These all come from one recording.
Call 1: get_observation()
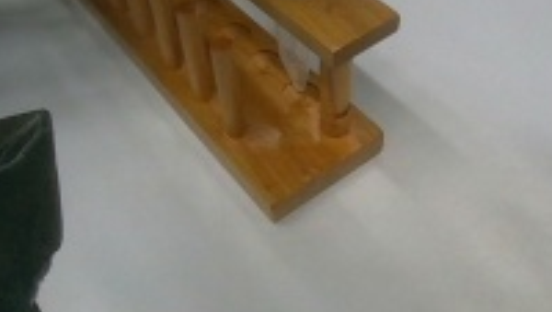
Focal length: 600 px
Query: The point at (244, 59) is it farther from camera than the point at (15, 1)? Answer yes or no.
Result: No
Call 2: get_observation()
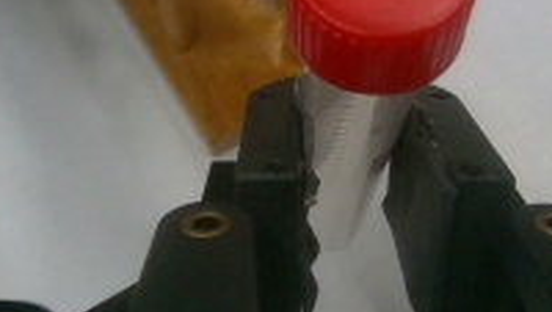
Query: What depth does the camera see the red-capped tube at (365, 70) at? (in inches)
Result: I'd say 2.0 in.
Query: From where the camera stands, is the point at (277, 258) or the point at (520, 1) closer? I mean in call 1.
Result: Closer: the point at (277, 258)
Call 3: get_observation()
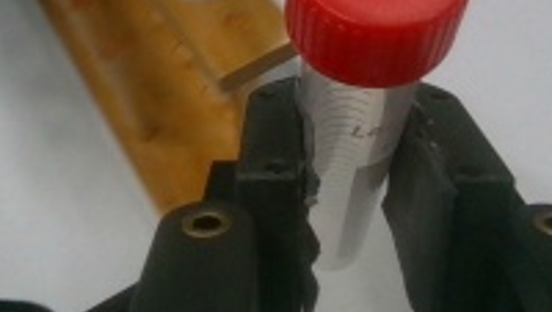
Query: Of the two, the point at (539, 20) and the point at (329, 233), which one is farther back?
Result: The point at (539, 20).
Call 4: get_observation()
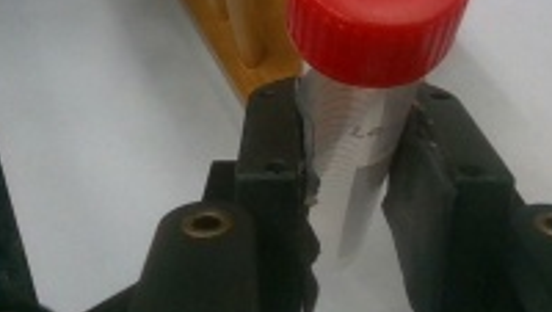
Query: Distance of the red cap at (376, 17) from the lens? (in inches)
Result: I'd estimate 2.0 in.
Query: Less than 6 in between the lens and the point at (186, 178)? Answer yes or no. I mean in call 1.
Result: No
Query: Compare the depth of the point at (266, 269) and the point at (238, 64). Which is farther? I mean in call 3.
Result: The point at (238, 64) is more distant.
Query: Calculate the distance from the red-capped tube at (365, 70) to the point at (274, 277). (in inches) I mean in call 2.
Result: Approximately 1.5 in.
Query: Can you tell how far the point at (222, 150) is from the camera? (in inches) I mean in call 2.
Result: 9.1 in.
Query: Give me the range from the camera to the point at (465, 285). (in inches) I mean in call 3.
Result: Close to 3.1 in.
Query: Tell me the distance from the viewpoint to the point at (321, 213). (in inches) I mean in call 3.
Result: I'd estimate 3.9 in.
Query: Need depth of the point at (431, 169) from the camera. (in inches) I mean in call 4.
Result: 3.1 in from the camera.
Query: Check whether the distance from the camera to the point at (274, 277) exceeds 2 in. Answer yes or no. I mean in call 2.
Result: Yes
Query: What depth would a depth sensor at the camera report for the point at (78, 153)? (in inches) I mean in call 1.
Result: Its depth is about 12.0 in.
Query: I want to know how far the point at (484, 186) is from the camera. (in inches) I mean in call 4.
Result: It's roughly 2.9 in from the lens.
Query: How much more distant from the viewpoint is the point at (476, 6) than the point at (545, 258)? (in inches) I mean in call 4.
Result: That's about 8.0 in.
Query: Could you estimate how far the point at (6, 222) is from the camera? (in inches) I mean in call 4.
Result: Estimated at 12.1 in.
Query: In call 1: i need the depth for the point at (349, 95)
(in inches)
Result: About 10.6 in from the camera.
